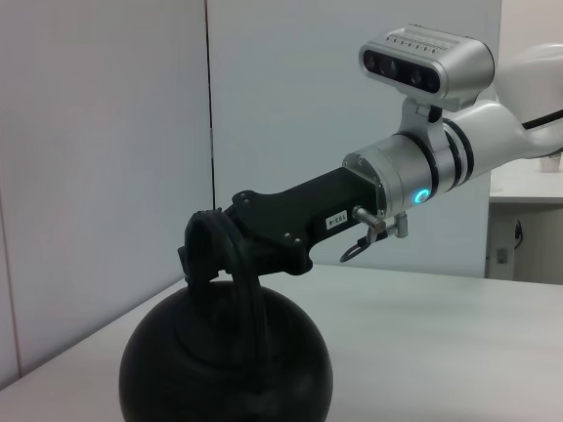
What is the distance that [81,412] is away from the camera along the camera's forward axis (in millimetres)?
493

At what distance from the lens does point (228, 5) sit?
2.808 feet

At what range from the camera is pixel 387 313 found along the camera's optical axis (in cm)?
69.1

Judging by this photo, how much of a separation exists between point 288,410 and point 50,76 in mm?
417

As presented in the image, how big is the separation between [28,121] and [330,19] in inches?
17.02

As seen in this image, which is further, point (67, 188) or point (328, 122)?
point (328, 122)

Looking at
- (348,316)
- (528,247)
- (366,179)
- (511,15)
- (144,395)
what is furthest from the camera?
(511,15)

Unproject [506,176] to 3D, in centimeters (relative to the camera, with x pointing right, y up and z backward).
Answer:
(75.9, 11.7, -202.7)

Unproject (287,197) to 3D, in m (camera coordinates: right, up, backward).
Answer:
(0.004, 0.009, -0.413)

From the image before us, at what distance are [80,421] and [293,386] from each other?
0.231m

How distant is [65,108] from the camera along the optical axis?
605 mm

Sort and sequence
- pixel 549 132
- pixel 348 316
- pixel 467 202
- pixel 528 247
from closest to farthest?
pixel 549 132 < pixel 348 316 < pixel 467 202 < pixel 528 247

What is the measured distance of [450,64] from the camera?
1.243 feet

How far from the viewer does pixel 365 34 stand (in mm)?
803

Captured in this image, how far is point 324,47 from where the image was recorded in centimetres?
82.5

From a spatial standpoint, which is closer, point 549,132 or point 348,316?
point 549,132

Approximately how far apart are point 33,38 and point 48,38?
0.78 inches

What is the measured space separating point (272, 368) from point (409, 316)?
374 mm

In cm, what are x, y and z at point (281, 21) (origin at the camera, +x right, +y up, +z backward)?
(0.1, 26.5, -83.6)

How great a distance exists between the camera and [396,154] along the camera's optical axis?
1.409 feet

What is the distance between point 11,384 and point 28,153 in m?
0.216

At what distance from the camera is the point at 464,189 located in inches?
31.69

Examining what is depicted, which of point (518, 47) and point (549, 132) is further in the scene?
point (518, 47)
